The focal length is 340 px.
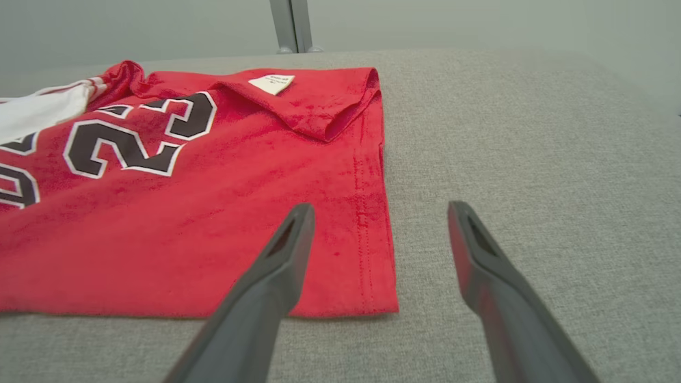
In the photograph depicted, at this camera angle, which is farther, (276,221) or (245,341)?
(276,221)

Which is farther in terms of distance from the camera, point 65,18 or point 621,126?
point 65,18

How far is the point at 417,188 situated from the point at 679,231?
169mm

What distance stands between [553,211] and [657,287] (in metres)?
0.067

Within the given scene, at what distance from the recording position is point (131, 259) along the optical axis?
19.5 centimetres

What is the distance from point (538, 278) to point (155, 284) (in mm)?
206

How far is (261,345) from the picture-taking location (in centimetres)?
7.0

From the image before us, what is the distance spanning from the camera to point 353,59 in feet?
1.289

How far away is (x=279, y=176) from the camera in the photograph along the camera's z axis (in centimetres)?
23.4

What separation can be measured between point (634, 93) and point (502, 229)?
0.274m

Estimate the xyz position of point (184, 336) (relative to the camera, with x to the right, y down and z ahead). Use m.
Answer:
(-0.076, 0.071, 0.171)

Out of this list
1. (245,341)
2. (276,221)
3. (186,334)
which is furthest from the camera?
(276,221)

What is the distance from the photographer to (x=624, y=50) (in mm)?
675

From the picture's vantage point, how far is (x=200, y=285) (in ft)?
0.599

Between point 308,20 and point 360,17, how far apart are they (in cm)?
10.8

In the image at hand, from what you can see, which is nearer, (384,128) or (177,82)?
(384,128)

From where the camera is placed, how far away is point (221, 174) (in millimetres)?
238

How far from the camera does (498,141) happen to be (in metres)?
0.259

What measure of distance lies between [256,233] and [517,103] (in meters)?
0.257

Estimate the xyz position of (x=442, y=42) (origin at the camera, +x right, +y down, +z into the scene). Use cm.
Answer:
(22.0, -32.2, 70.3)

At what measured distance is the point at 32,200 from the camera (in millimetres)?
224

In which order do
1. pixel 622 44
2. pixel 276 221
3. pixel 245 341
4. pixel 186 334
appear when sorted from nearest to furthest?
pixel 245 341
pixel 186 334
pixel 276 221
pixel 622 44

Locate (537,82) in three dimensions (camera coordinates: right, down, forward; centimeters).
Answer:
(20.5, -11.4, 33.2)
